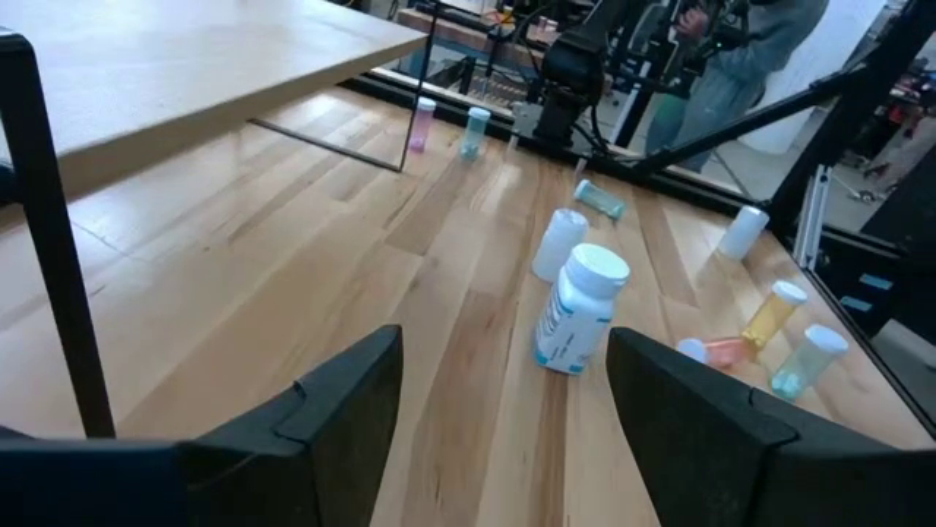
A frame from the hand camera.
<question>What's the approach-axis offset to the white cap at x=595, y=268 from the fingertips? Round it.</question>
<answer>18 centimeters</answer>
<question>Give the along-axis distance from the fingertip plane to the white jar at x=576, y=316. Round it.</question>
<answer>18 centimeters</answer>
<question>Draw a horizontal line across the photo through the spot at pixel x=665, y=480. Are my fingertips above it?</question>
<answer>yes</answer>
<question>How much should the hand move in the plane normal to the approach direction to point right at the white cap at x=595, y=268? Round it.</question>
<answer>7 centimeters right and 5 centimeters down</answer>
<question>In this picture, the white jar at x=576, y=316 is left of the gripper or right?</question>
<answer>right</answer>
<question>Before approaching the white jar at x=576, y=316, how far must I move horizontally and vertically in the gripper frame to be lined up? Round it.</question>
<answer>6 centimeters right and 8 centimeters down</answer>
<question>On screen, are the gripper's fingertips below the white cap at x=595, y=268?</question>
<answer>yes</answer>
